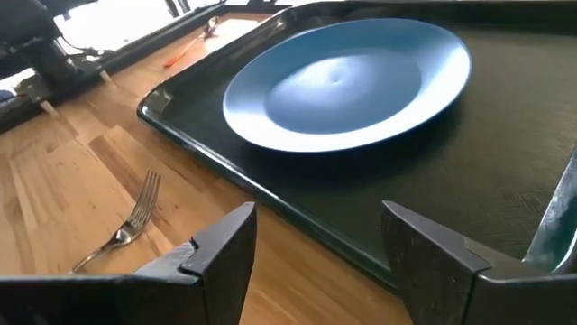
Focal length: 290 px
straight-line distance the plate at pixel column 347, row 81 to point column 533, row 80 - 166 millimeters
camera range to point column 224, row 161 - 280 millimeters
point column 296, row 47 camera depth - 384 millimeters
depth reading for the plate at pixel column 347, row 81 - 320 millimeters
point column 67, row 175 range from camera - 336 millimeters
point-to-point distance point column 67, row 175–point column 244, row 153 - 224 millimeters
